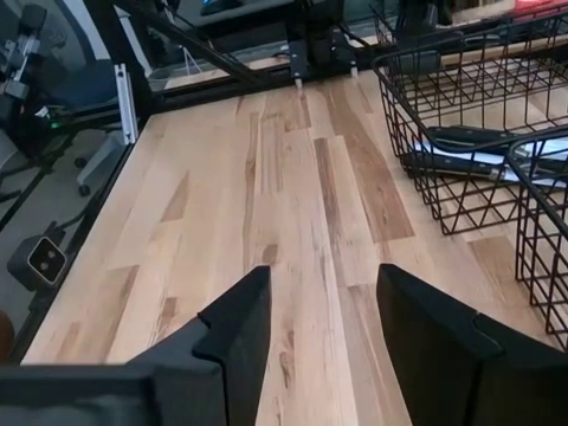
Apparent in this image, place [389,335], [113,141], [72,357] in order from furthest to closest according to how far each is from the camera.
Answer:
[113,141]
[72,357]
[389,335]

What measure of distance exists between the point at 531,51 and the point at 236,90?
50.4 cm

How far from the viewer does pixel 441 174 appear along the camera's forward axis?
0.453 m

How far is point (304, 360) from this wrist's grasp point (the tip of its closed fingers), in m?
0.231

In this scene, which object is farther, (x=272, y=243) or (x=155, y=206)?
(x=155, y=206)

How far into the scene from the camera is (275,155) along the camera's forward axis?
566 millimetres

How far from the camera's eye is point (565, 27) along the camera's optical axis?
0.531m

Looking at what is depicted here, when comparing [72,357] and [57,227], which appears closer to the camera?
[72,357]

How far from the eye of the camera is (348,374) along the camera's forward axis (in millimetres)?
299

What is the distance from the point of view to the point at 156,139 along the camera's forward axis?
69.4 cm

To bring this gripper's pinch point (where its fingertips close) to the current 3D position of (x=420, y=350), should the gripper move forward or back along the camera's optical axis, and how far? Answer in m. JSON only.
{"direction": "back", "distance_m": 0.031}

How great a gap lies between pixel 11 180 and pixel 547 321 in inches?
119.81

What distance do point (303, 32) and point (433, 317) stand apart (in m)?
0.719

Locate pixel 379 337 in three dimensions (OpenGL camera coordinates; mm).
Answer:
(79, -103, -316)

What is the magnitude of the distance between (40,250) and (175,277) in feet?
0.513

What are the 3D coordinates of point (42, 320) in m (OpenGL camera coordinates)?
(-0.259, -0.114, -0.414)

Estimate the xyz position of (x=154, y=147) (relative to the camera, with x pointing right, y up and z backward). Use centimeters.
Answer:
(-22.4, 11.4, -67.1)

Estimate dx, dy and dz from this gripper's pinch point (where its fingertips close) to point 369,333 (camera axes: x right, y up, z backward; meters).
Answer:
(0.059, -0.083, -0.213)

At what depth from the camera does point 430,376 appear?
0.074 m

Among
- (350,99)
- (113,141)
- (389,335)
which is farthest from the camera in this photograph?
(113,141)

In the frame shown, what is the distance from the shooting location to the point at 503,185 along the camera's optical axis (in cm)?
41.6

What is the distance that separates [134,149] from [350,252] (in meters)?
0.464

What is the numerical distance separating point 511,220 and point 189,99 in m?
0.617

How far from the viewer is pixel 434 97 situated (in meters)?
0.596

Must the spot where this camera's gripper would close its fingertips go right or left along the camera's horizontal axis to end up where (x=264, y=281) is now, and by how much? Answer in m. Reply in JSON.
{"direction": "left", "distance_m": 0.018}

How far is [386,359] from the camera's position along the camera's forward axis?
0.990ft

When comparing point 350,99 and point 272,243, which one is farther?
point 350,99
